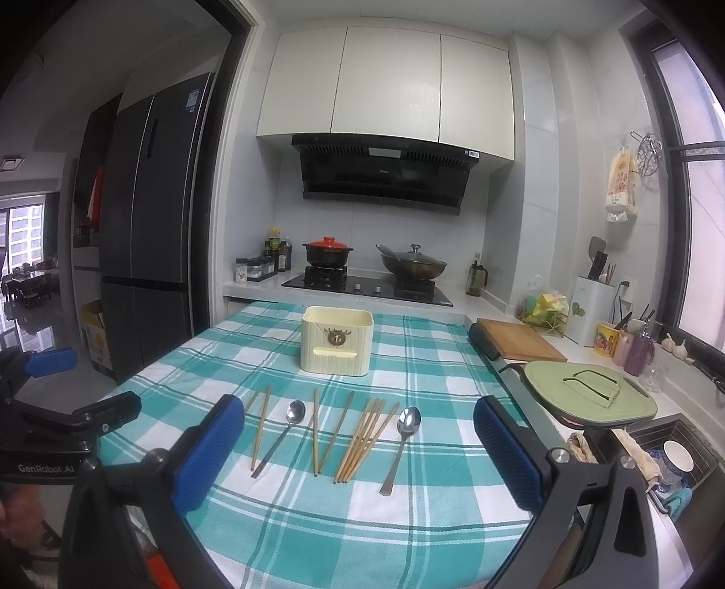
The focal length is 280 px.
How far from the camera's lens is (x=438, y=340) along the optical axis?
0.87m

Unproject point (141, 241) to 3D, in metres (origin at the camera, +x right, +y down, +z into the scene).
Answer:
(-1.056, -0.354, 1.026)

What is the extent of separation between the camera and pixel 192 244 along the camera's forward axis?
983mm

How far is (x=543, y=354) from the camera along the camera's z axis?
0.62 metres

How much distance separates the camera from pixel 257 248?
1.36 m

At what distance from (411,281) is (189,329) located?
103.5cm

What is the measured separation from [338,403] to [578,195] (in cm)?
113.0

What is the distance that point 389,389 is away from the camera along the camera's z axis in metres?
0.58

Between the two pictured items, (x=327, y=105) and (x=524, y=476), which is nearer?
(x=524, y=476)

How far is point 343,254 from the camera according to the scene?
127.9 centimetres

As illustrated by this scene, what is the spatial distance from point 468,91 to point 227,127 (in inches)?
42.58

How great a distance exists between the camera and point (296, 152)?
1.40 meters

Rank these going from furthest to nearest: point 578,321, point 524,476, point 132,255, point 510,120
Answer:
point 132,255
point 510,120
point 578,321
point 524,476

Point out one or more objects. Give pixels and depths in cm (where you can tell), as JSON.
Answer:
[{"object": "holder", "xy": [336, 340], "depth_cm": 58.5}, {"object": "chopsticks", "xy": [360, 441], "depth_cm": 41.2}, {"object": "sink", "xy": [699, 477]}]

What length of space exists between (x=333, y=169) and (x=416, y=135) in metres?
0.46

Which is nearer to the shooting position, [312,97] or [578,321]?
[578,321]

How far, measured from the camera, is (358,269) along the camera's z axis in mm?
1580

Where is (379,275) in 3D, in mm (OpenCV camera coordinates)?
(125, -215, 1565)
